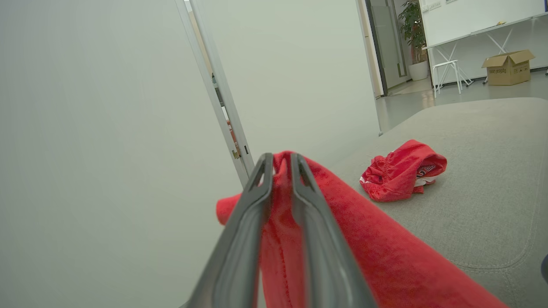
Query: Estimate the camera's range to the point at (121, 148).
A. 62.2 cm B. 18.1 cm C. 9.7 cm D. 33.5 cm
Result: A. 62.2 cm
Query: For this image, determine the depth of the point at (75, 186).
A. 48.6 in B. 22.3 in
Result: B. 22.3 in
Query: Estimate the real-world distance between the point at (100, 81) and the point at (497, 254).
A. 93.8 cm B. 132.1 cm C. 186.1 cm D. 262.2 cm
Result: A. 93.8 cm
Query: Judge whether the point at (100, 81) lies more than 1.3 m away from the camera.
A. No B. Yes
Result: A. No
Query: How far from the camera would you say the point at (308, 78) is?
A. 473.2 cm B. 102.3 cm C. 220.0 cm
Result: B. 102.3 cm
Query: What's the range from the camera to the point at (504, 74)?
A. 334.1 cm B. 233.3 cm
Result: B. 233.3 cm
